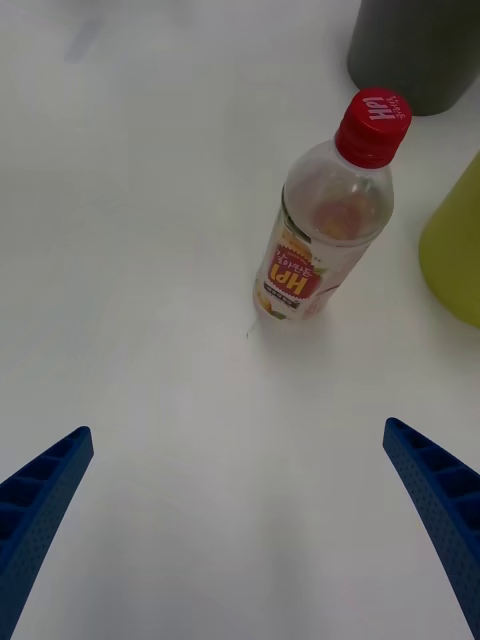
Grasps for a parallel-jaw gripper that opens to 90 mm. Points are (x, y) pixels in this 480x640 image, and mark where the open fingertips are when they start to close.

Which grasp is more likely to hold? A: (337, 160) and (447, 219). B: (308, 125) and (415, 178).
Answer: B

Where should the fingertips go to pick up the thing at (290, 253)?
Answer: [[302, 139], [405, 195]]

